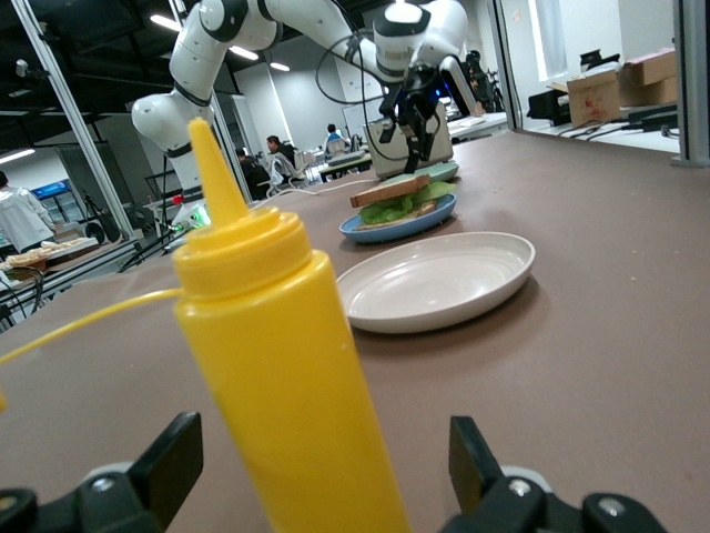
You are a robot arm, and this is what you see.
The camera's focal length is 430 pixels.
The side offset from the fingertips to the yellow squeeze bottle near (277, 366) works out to 1.4 centimeters left.
